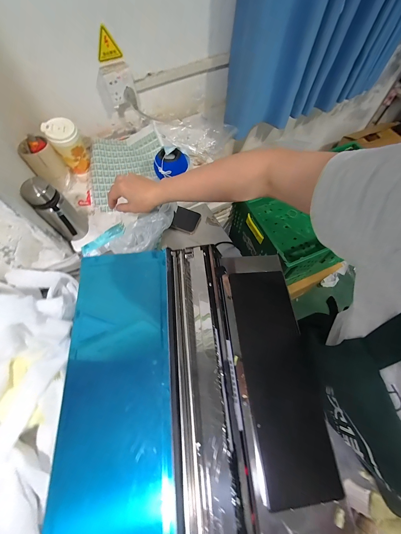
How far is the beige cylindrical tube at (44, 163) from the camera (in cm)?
67.9
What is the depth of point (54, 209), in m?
0.538
